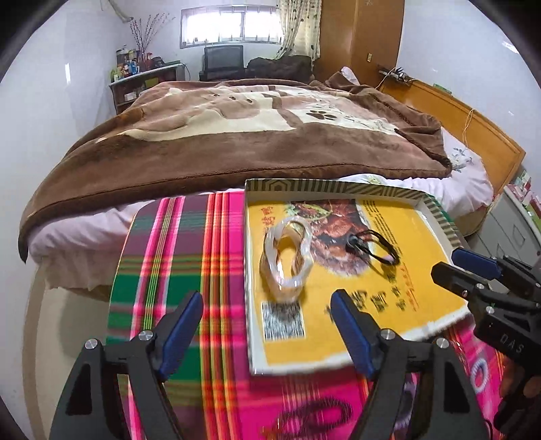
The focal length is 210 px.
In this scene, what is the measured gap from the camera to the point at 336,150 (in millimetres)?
550

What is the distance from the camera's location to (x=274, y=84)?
50.28 inches

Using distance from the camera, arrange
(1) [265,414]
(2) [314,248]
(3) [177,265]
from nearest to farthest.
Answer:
(1) [265,414]
(3) [177,265]
(2) [314,248]

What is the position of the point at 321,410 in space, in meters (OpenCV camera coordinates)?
(0.047, 0.153, 0.131)

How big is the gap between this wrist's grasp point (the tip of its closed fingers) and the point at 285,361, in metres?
0.085

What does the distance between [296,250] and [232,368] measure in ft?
0.471

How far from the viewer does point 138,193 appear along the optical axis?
0.331 m

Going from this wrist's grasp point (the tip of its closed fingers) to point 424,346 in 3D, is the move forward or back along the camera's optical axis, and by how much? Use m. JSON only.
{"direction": "back", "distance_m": 0.070}

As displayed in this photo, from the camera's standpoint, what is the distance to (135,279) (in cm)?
20.2

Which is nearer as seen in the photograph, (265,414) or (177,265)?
(265,414)

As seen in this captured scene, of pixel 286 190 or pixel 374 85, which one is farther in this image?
pixel 374 85

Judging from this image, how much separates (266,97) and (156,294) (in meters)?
1.007

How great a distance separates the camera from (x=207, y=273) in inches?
8.55

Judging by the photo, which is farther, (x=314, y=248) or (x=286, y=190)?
(x=286, y=190)

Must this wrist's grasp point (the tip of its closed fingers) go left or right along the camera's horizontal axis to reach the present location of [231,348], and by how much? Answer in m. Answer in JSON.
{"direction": "left", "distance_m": 0.033}

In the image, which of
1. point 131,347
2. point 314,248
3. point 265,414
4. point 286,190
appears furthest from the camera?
point 286,190

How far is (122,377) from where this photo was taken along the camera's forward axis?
129 millimetres

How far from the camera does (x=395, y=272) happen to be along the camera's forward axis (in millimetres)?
225

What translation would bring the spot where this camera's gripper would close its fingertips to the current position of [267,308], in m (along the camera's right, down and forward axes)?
(0.000, 0.035, 0.064)

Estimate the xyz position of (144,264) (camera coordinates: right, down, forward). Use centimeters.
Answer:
(-14.8, 3.2, 21.6)

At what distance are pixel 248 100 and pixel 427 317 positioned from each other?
88.6 cm

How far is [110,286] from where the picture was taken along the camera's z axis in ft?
1.176

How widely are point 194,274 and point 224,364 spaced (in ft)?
0.332

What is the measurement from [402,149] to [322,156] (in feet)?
1.519

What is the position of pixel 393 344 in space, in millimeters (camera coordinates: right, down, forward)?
(51, 43, 65)

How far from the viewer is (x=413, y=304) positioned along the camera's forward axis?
19.8cm

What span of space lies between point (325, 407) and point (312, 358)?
52 mm
